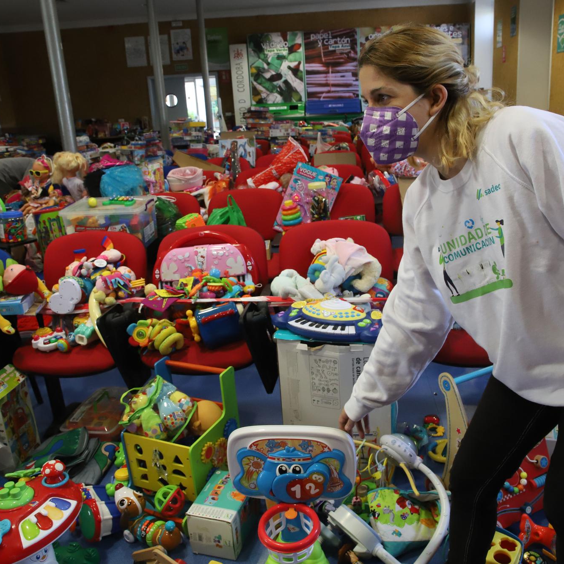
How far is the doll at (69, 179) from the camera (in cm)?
384.8
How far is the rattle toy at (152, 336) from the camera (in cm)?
224.0
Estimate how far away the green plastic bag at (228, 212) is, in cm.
323.6
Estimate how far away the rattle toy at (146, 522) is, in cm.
190.8
